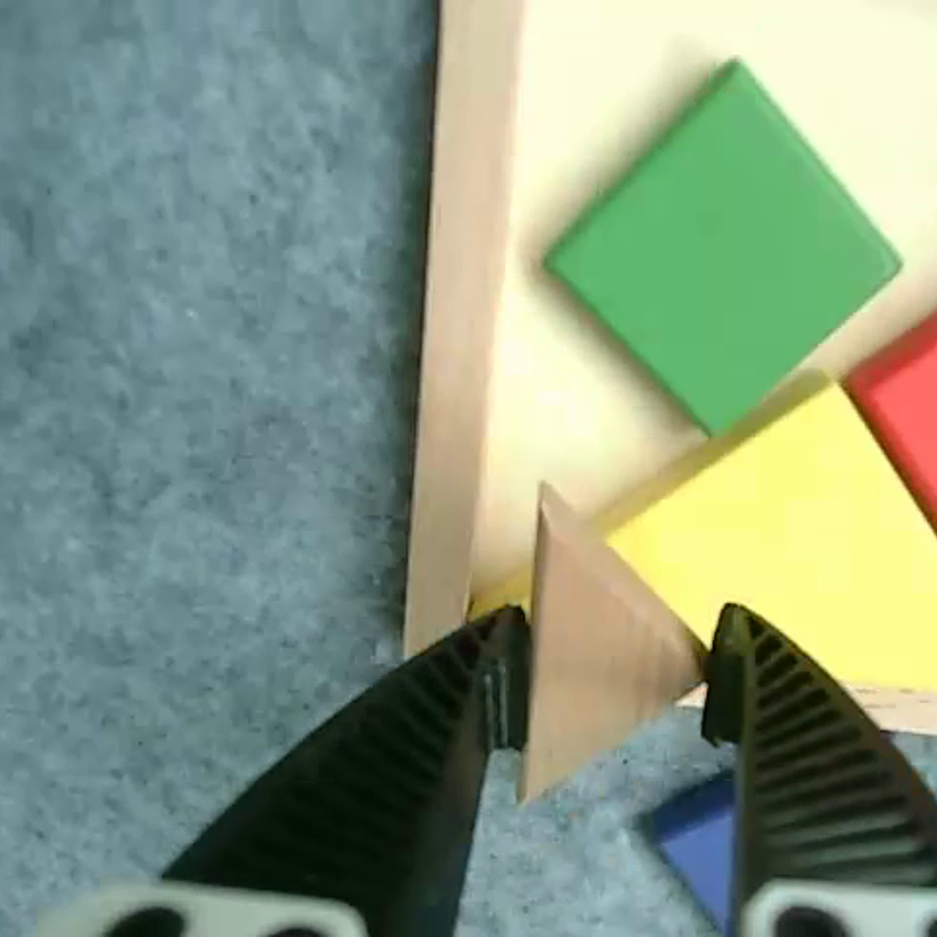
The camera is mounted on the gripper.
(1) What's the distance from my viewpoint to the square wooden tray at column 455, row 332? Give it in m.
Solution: 0.124 metres.
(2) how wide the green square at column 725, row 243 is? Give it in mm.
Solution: 35 millimetres.
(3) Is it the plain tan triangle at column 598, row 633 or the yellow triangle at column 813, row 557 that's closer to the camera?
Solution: The plain tan triangle.
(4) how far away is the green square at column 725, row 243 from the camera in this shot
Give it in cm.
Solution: 11.8 centimetres.
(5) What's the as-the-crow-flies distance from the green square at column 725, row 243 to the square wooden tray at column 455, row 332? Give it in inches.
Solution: 1.5 inches.
